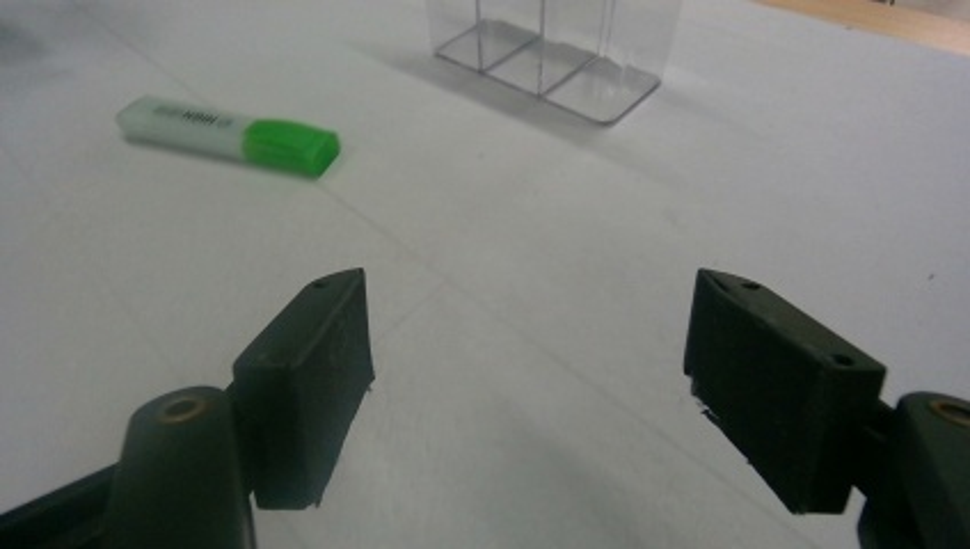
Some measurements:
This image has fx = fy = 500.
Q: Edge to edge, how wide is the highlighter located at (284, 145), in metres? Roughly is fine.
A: 0.02 meters
